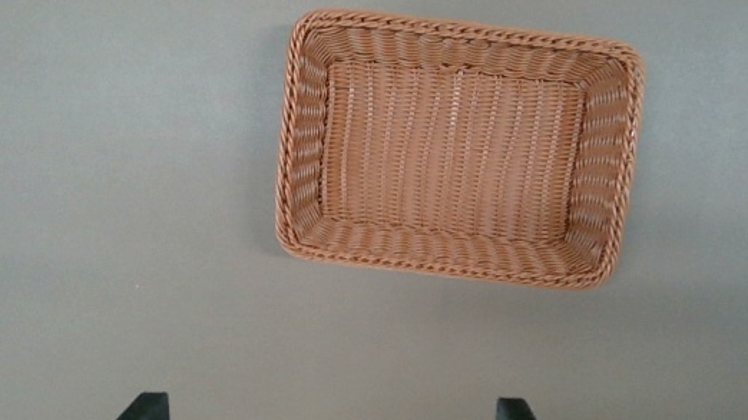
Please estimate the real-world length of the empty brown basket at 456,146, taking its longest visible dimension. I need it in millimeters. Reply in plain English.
The longest visible dimension of the empty brown basket at 456,146 is 347 mm.
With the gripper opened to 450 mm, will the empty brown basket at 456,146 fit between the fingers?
yes
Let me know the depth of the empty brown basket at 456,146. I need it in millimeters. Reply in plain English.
In camera coordinates, the empty brown basket at 456,146 has a depth of 603 mm.
